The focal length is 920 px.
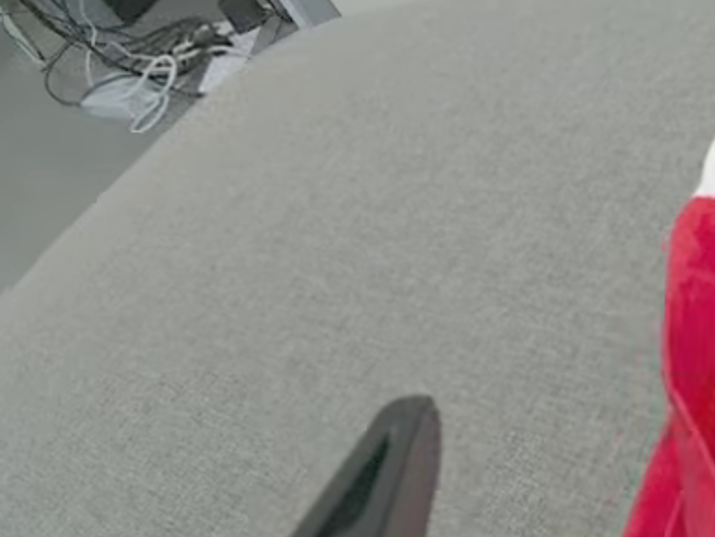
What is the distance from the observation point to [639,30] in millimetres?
422

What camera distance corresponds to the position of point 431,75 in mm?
480

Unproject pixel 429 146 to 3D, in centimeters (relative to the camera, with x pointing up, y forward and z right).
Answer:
(5.4, 42.1, 3.2)

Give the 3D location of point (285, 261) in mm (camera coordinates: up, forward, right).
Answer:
(3, 407, -28)

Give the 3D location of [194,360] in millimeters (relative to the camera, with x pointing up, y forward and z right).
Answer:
(-36, 388, -61)

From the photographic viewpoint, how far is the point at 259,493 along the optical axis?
1.016 feet

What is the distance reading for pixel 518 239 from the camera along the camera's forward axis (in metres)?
0.334

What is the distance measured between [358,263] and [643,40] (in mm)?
170

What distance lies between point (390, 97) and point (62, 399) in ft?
0.662

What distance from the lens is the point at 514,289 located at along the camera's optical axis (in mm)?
314

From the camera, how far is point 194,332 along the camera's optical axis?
0.404 m

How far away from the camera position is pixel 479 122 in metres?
0.416

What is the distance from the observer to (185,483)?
0.335m

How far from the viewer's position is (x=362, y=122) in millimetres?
474
